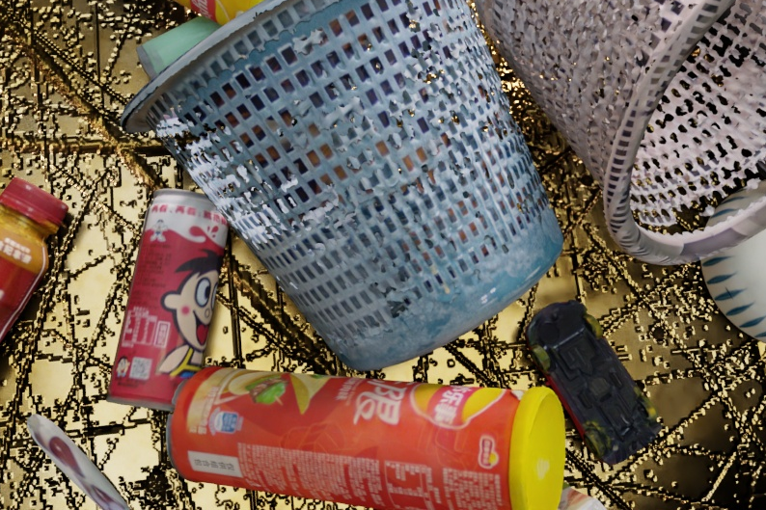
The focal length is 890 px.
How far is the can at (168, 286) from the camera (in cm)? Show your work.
Edges: (196, 193), (150, 408)
Real span ≈ 13.8 cm
Apparent span = √((196 − 150)² + (408 − 193)²) = 220 px
Depth = focal length × real span ÷ apparent span = 890 × 13.8 ÷ 220 = 55.8 cm
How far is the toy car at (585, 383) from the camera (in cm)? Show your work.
Edges: (543, 308), (637, 451)
Real span ≈ 11.1 cm
Apparent span = √((637 − 543)² + (451 − 308)²) = 171 px
Depth = focal length × real span ÷ apparent span = 890 × 11.1 ÷ 171 = 57.8 cm
